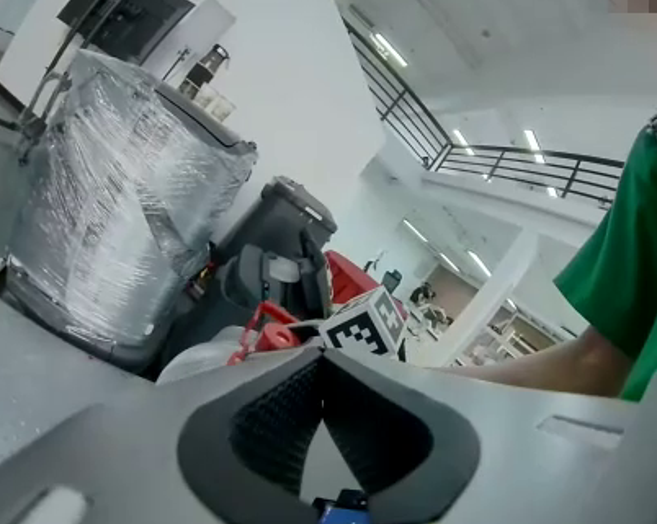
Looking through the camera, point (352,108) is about 6.9 feet away.
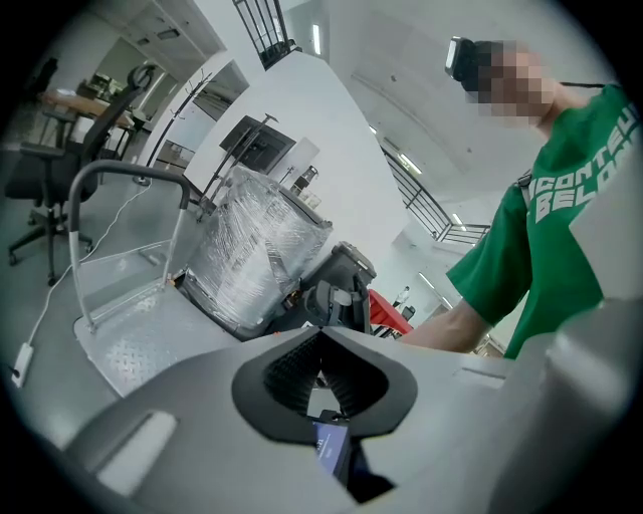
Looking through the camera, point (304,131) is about 6.6 feet away.
